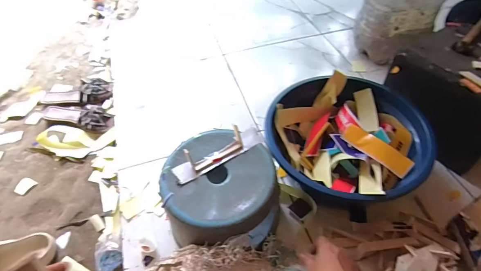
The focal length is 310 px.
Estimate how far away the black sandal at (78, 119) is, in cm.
105.1
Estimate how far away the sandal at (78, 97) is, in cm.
112.4
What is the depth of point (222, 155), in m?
0.597
